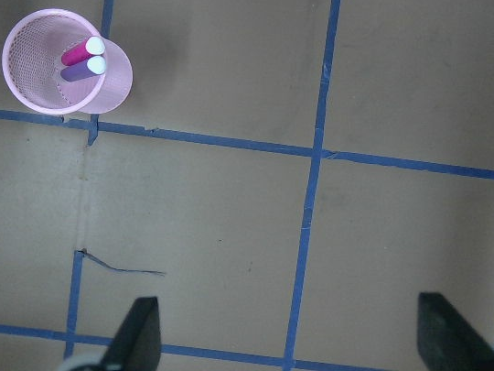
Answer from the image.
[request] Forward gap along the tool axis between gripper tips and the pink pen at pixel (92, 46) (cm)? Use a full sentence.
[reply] The pink pen at pixel (92, 46) lies ahead of the gripper tips, along the gripper axis, by 21.5 centimeters.
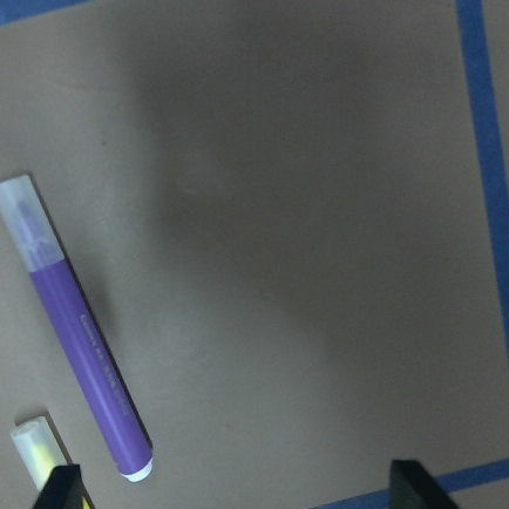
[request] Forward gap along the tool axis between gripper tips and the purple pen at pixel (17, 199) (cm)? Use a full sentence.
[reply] The purple pen at pixel (17, 199) lies ahead of the gripper tips, along the gripper axis, by 5.1 centimeters.
